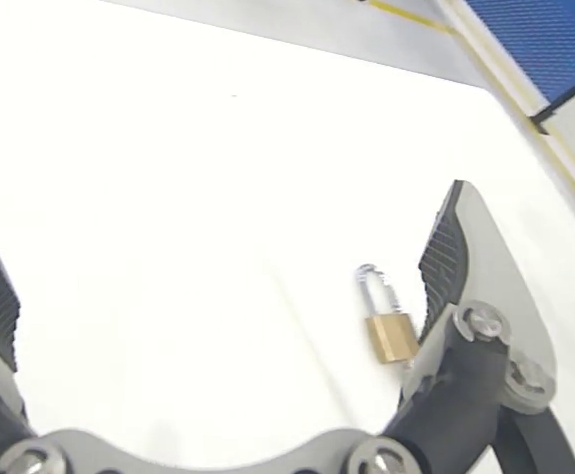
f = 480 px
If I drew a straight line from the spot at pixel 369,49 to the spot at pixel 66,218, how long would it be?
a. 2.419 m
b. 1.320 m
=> a
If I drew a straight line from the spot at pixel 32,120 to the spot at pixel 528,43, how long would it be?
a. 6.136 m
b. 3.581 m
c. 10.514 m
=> b
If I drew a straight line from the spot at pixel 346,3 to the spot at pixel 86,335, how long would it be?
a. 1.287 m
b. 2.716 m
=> b
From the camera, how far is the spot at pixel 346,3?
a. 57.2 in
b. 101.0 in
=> b
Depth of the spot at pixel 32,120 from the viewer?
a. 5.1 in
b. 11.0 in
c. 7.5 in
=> b
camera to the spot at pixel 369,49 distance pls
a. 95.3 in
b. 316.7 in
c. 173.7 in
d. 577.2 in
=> a
